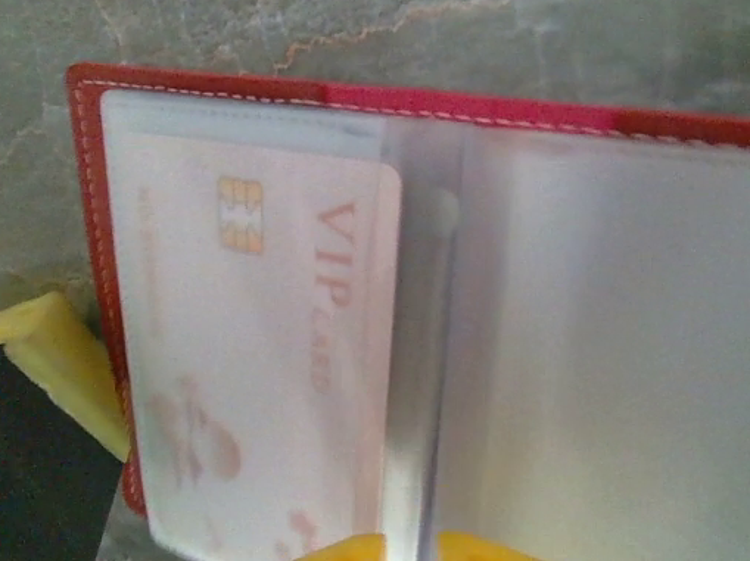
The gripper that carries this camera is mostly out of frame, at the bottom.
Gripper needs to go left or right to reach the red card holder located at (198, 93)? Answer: Left, as far as I can tell.
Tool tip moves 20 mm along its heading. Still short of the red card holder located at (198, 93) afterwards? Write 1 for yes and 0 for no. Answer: 1
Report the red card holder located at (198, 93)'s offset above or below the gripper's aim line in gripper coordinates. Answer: It's 7 cm up.
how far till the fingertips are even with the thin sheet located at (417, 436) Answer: 1 cm ahead.
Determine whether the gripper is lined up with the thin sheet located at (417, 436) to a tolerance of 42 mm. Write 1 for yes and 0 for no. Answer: 1
